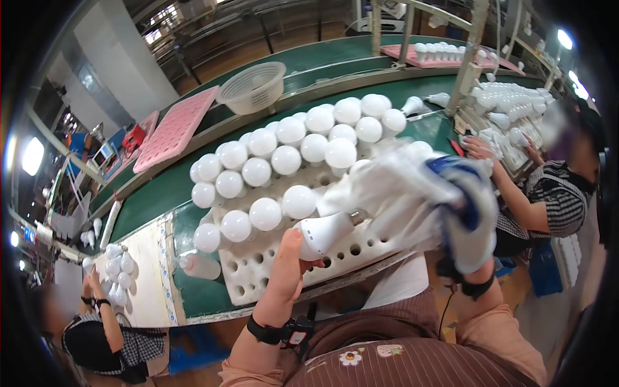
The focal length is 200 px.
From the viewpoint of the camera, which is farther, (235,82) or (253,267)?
(235,82)

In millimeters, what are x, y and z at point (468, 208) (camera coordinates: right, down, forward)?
(158, 9, 151)

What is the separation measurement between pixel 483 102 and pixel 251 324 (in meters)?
0.991

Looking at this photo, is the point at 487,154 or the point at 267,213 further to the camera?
the point at 487,154

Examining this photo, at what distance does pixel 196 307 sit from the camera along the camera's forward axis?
451 millimetres

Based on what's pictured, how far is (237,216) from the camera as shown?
0.382 m

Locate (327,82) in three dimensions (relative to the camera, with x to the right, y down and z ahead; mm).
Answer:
(67, -463, 686)

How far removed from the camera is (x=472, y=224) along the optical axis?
0.153 m

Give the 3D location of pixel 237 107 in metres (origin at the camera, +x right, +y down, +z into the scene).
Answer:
(-0.262, -0.329, 0.621)

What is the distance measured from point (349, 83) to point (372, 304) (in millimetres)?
804

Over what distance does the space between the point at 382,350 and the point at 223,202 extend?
0.488m

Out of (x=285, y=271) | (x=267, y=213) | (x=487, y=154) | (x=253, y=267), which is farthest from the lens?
(x=487, y=154)

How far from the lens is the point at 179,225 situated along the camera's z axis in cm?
57.2

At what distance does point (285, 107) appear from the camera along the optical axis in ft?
2.299

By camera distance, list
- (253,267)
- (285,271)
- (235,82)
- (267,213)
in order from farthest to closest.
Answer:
(235,82)
(253,267)
(267,213)
(285,271)

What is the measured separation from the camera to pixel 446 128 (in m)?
0.600

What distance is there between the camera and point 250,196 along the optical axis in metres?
0.489

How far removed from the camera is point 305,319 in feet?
1.005

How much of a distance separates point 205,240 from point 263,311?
20.8 cm

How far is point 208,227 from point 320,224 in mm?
253

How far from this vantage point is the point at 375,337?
0.301 metres

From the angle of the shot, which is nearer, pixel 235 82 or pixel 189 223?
pixel 189 223

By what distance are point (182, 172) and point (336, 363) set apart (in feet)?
2.778
